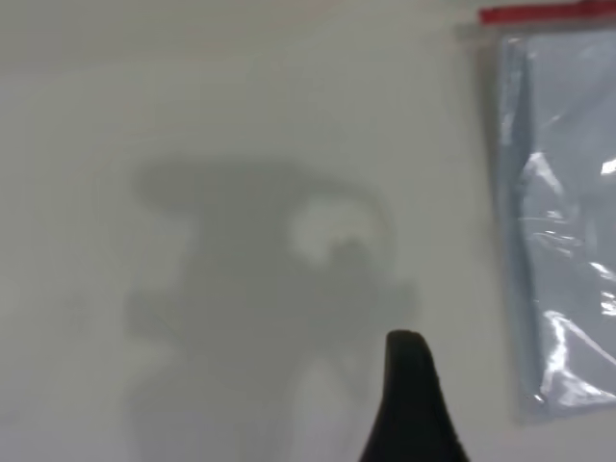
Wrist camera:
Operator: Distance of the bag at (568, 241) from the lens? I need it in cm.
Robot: Approximately 32.4 cm
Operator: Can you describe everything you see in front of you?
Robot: I see a pale, mostly empty surface with a soft dark shadow cast across it. On the right is a shiny, greyish plastic bag with a red strip along its top, partly out of view. A dark, rounded finger, probably my gripper's, pokes in from the bottom.
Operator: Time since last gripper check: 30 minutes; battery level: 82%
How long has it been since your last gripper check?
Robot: It has been 30 minutes since my last gripper check.
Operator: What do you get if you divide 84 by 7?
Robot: 12
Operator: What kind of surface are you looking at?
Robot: It's a plain, smooth-looking surface in a pale grey or off-white colour.
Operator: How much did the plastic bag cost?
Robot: I can't tell what the bag cost from a photo.
